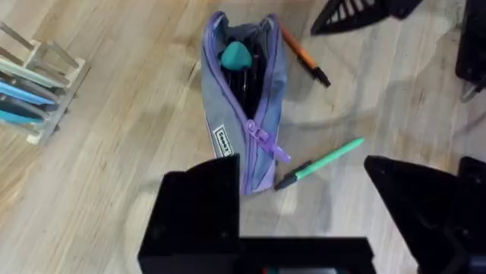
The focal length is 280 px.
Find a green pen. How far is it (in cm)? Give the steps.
Location: (309, 167)
Edges: (275, 185), (363, 138)
Apparent span = sqrt((363 - 275)^2 + (185 - 138)^2) = 100 px
Real span ≈ 14.2 cm
Distance = focal length * real span / apparent span = 280 * 14.2 / 100 = 39.8 cm
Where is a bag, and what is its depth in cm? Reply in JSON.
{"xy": [244, 134], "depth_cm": 30.3}
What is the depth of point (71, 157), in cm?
35.9
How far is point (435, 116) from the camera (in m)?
0.413
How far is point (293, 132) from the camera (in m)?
0.390
